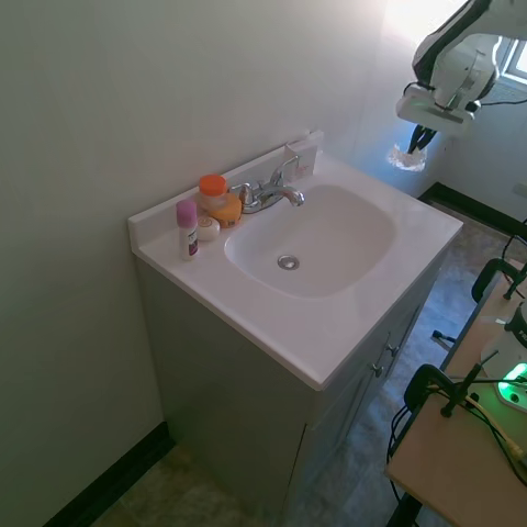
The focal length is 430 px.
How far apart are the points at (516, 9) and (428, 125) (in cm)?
41.2
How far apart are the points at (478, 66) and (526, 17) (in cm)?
19.4
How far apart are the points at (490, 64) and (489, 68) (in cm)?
1.0
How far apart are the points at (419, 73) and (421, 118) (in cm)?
18.7
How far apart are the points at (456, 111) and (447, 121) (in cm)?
3.3
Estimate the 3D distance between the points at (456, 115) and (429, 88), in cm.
10.2
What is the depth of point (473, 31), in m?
0.774
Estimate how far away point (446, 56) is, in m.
0.870
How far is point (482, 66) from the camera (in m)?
0.886
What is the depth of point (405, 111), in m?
1.074
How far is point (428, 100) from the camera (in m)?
1.051
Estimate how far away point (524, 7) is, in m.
0.683
